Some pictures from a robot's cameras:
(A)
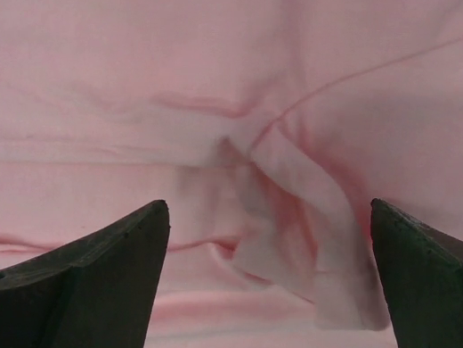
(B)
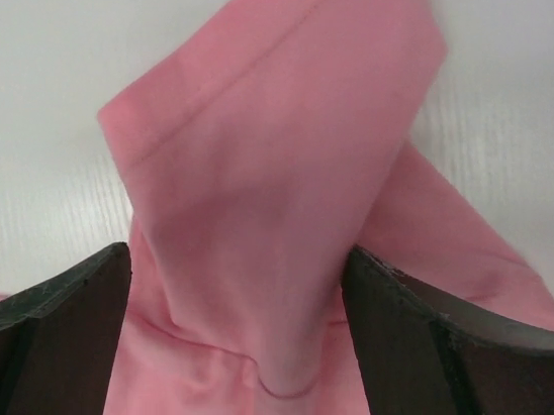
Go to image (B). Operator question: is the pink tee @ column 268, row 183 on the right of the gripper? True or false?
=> True.
